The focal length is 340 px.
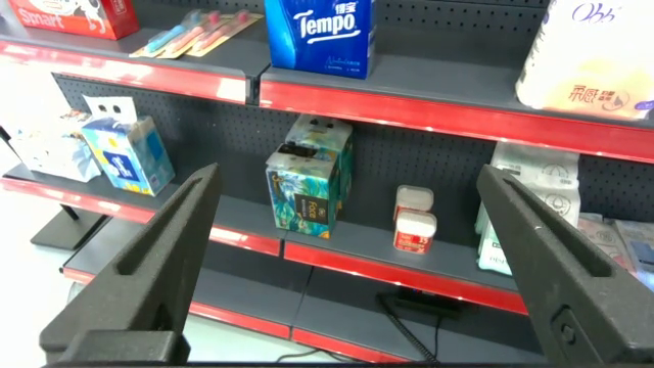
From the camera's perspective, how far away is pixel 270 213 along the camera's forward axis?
812 mm

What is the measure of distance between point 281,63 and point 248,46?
0.335 ft

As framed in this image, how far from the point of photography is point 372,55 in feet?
1.667

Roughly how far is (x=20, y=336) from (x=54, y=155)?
0.623 metres

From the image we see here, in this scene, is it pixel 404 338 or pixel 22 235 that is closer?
pixel 404 338

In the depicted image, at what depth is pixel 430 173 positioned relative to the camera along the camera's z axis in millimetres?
855

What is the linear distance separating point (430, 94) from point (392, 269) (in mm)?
389

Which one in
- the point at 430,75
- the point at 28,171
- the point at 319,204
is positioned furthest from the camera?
the point at 28,171

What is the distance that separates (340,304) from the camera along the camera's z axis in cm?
100.1

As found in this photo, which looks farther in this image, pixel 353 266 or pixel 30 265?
pixel 30 265

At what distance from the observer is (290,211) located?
0.723 m

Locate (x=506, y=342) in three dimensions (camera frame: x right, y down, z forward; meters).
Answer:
(0.503, 0.437, 0.949)

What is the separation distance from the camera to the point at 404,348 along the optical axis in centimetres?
91.8

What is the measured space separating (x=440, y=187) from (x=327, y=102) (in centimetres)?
49.7

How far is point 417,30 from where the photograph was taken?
65.3 centimetres

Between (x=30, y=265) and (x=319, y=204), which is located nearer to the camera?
(x=319, y=204)

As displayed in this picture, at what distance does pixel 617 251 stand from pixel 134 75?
3.245 feet

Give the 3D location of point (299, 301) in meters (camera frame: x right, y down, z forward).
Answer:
(-0.086, 0.335, 1.000)

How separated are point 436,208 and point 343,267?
0.952 feet

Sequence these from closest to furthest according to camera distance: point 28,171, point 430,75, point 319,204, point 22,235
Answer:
point 430,75, point 319,204, point 28,171, point 22,235

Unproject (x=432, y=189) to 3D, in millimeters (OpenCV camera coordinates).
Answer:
(273, 2, 880)

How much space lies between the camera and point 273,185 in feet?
2.247

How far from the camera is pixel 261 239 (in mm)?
756
